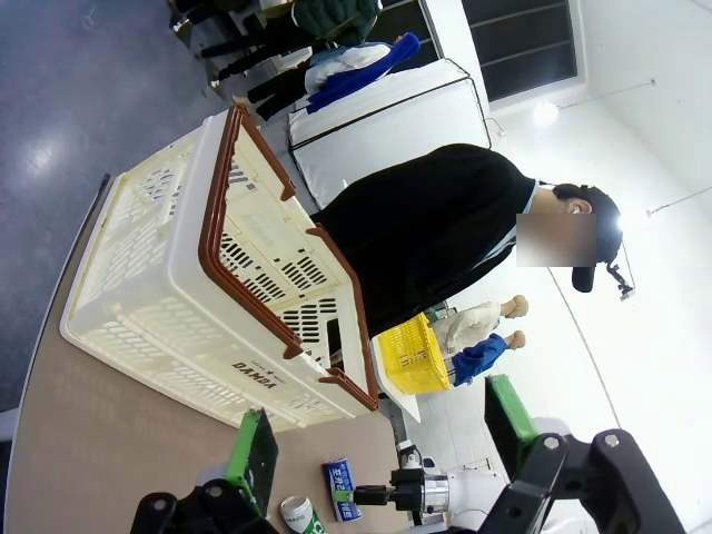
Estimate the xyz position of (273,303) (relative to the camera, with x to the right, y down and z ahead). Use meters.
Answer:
(-0.169, 0.027, 0.731)

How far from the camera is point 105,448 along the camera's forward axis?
0.319 m

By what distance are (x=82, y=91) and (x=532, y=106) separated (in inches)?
191.92

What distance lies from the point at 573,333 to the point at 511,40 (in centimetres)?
337.6

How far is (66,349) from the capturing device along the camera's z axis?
312mm

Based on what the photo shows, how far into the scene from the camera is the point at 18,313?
2.430ft

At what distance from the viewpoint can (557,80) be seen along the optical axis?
169.98 inches

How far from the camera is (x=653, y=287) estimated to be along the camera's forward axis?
306.0 cm

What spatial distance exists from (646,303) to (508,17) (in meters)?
3.418

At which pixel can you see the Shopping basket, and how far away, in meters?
(224, 289), 0.298 meters

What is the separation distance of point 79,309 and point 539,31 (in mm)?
5196

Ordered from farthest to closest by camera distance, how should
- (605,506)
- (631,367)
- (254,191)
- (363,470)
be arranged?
1. (631,367)
2. (363,470)
3. (254,191)
4. (605,506)

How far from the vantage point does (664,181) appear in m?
3.334

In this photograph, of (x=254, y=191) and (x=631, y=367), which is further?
(x=631, y=367)

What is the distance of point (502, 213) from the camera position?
0.926 metres

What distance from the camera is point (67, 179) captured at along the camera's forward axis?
97.9 cm

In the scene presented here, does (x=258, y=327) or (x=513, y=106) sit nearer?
(x=258, y=327)

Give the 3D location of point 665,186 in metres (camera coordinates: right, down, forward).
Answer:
(3.190, -1.080, 3.309)
